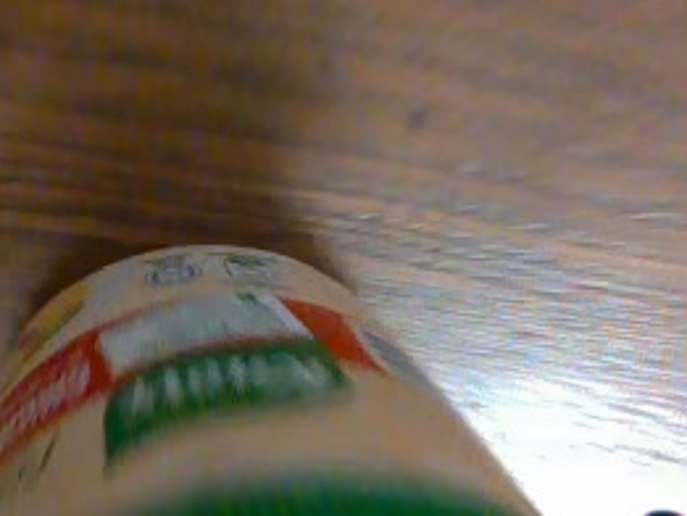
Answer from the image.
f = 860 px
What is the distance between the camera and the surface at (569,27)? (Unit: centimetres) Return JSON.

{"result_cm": 13.1}

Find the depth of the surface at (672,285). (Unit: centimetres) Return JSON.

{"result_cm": 15.0}

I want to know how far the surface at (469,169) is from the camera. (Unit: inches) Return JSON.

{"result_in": 5.3}

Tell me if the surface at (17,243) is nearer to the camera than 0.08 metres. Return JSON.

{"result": false}

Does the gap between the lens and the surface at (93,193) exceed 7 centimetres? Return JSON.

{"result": true}

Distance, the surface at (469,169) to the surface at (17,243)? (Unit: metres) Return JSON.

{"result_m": 0.068}

